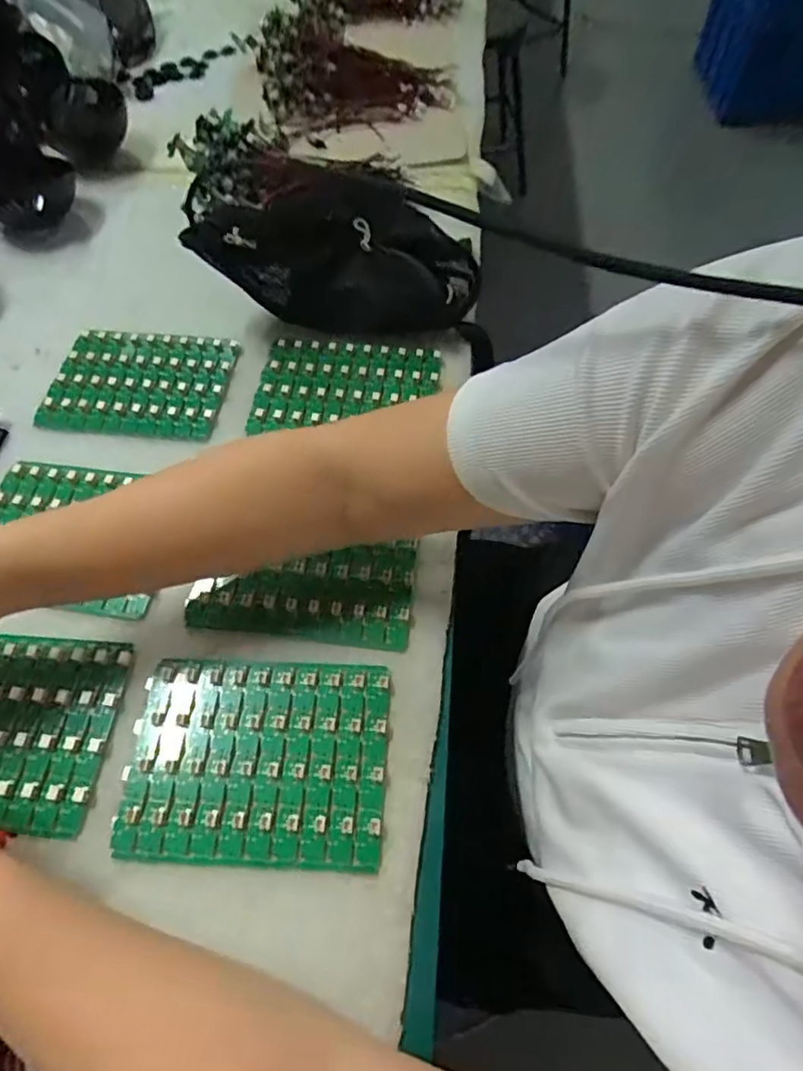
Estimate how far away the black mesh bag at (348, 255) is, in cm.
56.6
